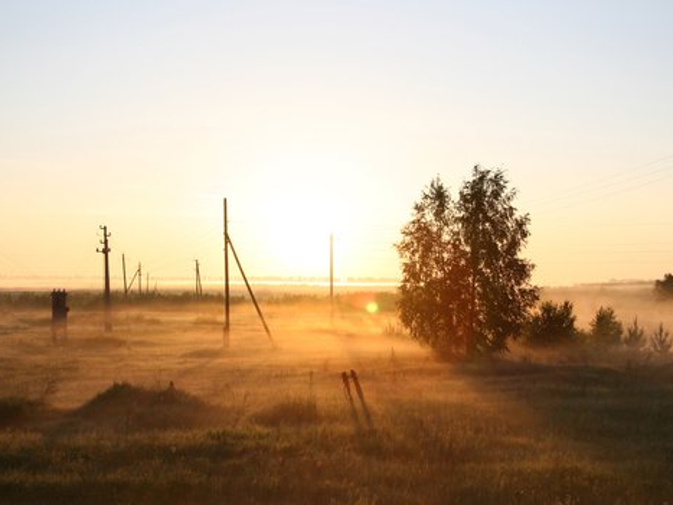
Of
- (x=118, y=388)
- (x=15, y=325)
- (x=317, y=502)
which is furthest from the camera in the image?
(x=15, y=325)

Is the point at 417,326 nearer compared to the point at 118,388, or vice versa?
the point at 118,388

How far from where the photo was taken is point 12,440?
16.2m

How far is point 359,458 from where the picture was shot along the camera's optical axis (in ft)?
47.4

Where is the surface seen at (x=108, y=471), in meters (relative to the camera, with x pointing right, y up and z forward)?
(-3.59, -3.44, 13.54)

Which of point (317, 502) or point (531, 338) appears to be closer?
point (317, 502)

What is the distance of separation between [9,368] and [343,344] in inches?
984

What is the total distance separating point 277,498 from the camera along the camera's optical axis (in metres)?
12.0

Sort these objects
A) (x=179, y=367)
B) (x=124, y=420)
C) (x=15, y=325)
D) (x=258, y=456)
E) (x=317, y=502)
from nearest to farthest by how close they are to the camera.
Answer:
(x=317, y=502), (x=258, y=456), (x=124, y=420), (x=179, y=367), (x=15, y=325)

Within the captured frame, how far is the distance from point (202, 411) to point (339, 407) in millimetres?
3292

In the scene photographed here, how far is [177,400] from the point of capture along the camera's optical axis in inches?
878

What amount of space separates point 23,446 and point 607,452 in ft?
34.3

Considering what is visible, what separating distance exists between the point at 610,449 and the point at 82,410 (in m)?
12.6

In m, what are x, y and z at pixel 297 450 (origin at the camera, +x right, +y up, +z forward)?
(-0.68, -3.48, 15.09)

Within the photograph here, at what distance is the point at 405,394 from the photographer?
24.1 metres

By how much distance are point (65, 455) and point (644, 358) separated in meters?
27.7

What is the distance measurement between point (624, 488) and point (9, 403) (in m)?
14.3

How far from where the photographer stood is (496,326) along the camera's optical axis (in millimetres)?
39663

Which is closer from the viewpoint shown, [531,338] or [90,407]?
[90,407]

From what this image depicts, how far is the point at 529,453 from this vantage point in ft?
48.9

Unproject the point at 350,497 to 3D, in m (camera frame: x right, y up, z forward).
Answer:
(0.20, -3.38, 11.87)

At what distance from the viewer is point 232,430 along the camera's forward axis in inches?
665

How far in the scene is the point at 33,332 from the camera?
62544 millimetres
